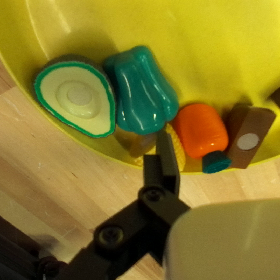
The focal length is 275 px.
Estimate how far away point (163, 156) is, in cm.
12.0
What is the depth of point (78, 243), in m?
0.338
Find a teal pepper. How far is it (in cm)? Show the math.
Pixel: (146, 93)
Endpoints: (132, 49), (152, 132)
Size in the image = sqrt((152 - 132)**2 + (132 - 49)**2) = 85 px
Actual size ~ 5.7 cm
Depth = focal length * actual size / size in the image = 275 * 5.7 / 85 = 18.4 cm
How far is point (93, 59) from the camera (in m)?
0.183
